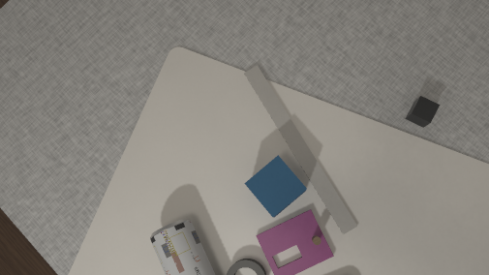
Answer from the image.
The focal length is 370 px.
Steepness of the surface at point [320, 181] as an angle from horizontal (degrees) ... 0
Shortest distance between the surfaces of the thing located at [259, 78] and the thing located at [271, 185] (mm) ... 12
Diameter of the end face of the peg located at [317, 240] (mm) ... 10
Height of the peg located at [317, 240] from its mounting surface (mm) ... 26
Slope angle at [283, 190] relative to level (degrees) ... 0
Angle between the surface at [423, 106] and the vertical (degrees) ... 89
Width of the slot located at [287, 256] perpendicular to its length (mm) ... 17
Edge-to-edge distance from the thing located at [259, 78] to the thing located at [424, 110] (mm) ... 126
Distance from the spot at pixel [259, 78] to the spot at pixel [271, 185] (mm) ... 154
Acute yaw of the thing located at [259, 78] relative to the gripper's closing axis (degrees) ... 61
